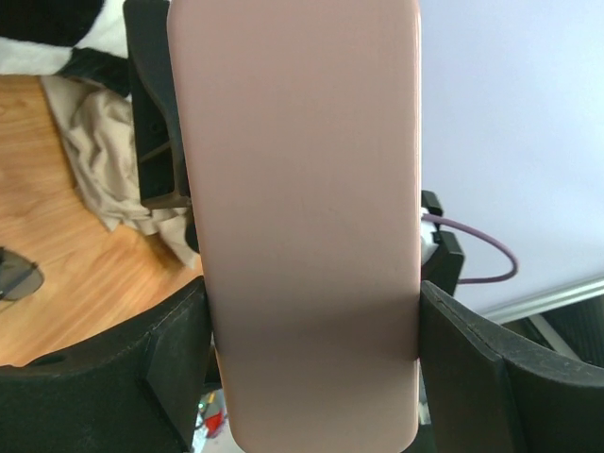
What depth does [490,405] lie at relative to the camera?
76mm

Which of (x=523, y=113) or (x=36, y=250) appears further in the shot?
(x=523, y=113)

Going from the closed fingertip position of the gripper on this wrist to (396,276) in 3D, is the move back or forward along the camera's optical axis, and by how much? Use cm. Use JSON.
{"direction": "back", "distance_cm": 2.9}

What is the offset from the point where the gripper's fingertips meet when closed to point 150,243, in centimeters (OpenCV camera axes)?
(-24.3, 0.8, 50.0)

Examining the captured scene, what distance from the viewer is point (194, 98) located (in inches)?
4.24

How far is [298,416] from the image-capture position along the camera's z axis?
135mm

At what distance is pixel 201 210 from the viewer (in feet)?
0.379

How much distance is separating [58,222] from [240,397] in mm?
443

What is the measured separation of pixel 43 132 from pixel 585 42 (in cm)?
87.8

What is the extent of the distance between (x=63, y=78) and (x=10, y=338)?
357 mm

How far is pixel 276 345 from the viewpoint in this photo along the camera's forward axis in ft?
0.417

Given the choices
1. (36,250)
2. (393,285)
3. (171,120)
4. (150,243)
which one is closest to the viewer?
(393,285)

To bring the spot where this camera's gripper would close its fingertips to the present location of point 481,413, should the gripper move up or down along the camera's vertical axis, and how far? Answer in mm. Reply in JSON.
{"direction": "down", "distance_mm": 18}

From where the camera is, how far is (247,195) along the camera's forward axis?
114 mm

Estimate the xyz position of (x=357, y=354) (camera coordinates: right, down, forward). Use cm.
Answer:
(1.8, 4.0, 12.8)

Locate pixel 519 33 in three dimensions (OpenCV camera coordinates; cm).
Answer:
(39.1, -34.7, 71.1)

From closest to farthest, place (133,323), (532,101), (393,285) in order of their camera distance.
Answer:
(133,323)
(393,285)
(532,101)

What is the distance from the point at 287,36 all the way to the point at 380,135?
0.035 metres

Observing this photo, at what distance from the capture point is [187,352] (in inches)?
4.07

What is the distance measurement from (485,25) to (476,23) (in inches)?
0.71

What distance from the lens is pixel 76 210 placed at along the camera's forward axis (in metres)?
0.522

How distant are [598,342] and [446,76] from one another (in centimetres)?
378.0

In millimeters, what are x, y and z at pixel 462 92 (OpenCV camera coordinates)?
(303, -253, 751)

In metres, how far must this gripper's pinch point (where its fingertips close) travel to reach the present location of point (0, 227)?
0.403

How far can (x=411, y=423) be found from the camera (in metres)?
0.135

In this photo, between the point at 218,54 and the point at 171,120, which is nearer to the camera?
the point at 218,54

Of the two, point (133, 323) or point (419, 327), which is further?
point (419, 327)
